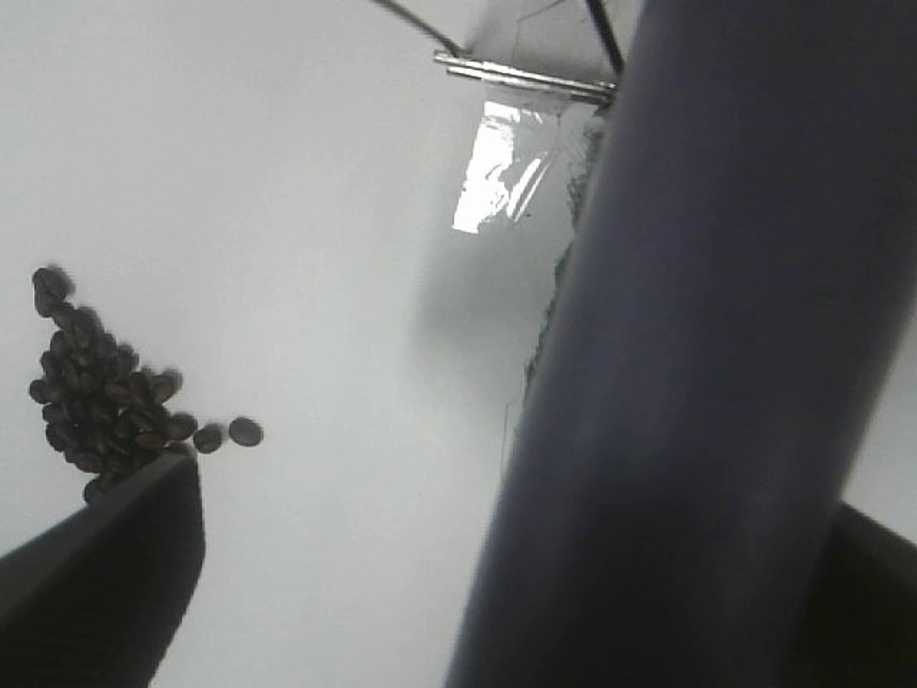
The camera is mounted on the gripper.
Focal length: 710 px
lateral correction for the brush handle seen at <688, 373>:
Right
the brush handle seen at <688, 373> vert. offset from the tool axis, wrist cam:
Up 42 millimetres
